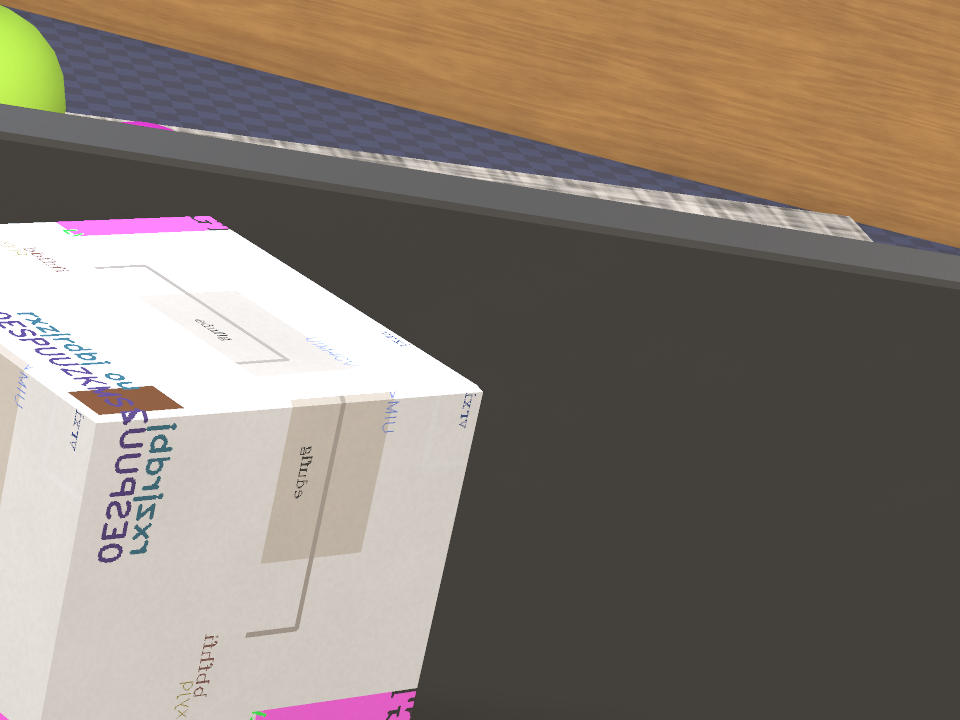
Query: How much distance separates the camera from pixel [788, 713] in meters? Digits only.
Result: 0.819
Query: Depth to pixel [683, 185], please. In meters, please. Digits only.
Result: 3.766
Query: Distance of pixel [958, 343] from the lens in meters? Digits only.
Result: 0.707
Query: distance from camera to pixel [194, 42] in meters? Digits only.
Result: 3.842
